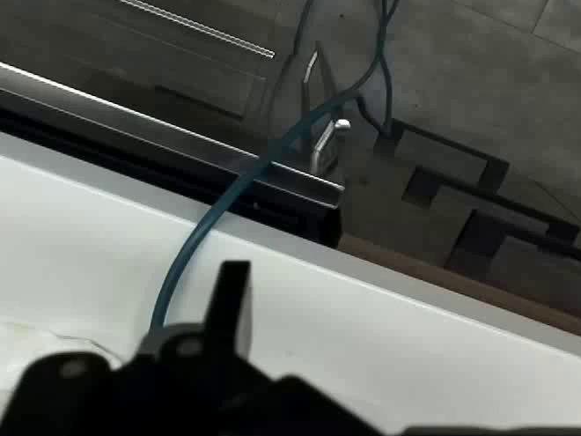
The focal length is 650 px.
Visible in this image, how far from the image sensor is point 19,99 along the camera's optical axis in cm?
44.7

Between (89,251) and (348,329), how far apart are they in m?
0.180

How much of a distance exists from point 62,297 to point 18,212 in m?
0.064

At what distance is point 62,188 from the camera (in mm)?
412

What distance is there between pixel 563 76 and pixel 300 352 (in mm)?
1124

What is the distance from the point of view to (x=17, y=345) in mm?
452

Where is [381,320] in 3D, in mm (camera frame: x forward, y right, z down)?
(437, 62, 69)

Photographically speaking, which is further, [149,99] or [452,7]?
[452,7]

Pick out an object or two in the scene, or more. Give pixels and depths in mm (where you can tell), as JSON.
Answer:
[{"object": "cable", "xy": [233, 192]}, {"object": "table", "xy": [23, 252], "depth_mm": 428}]

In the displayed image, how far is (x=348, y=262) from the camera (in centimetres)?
44.4

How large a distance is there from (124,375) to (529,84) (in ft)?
4.508

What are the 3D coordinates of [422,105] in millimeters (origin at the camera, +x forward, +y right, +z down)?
(1360, 280, -238)

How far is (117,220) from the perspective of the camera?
1.371 ft

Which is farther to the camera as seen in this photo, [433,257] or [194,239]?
[433,257]

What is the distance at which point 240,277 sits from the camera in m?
0.146

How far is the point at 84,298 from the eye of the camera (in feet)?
1.437

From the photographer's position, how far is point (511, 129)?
4.525 feet

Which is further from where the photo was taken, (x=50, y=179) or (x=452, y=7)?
(x=452, y=7)
